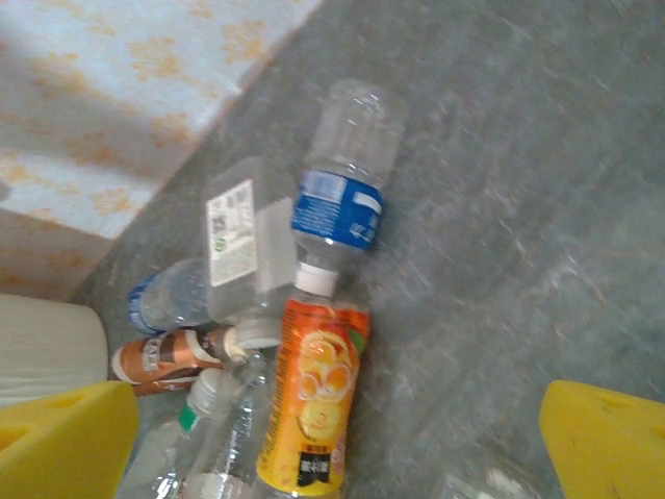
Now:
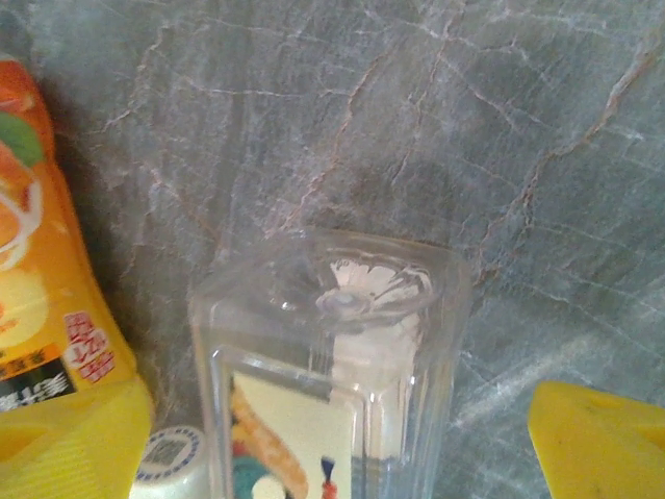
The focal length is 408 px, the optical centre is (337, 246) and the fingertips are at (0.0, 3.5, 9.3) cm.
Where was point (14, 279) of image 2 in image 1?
[334, 408]
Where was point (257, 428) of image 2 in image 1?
out of view
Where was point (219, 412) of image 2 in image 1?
out of view
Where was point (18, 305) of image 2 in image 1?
[330, 420]
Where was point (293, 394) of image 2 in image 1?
out of view
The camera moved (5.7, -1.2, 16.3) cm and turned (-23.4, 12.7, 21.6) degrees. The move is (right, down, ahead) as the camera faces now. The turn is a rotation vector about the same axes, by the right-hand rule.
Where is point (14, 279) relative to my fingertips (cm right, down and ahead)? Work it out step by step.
Match in image 1: (334, 408)
Lens distortion: small
Corrected for the turn = (334, 408) rotated by (23.4, -12.7, -21.6) degrees = (273, 245)
Shift in x = 273 - 14 = 259 px
Pixels from centre = 273 - 337 = -64 px
Depth = (focal length · move right - pixels from centre · move ahead) / shift = (408 · 5.7 - (-64) · 16.3) / 259 = (2325.6 - (-1043.2)) / 259 = 3368.8 / 259 = 13.0 cm
Right of the camera = (x - centre x) · depth / focal length = (14 - 337) · 13.0 / 408 = -10.3 cm
Down from the camera = (y - centre y) · depth / focal length = (279 - 246) · 13.0 / 408 = 1.1 cm
From the fingertips = (right, down, depth) - fingertips = (-10.3, 1.1, 13.0) - (0.0, 3.5, 9.3) = (-10.3, -2.4, 3.7) cm
Between the fingers? no
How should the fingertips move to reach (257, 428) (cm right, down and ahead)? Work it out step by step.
Match in image 1: out of view, so can't triangulate
Estimated depth ≈ 8.1 cm
Right of the camera = (x - centre x) · depth / focal length = (257 - 337) · 8.1 / 408 = -1.6 cm
Down from the camera = (y - centre y) · depth / focal length = (428 - 246) · 8.1 / 408 = 3.6 cm
From the fingertips = (right, down, depth) - fingertips = (-1.6, 3.6, 8.1) - (0.0, 3.5, 9.3) = (-1.6, 0.1, -1.2) cm
Between the fingers? yes
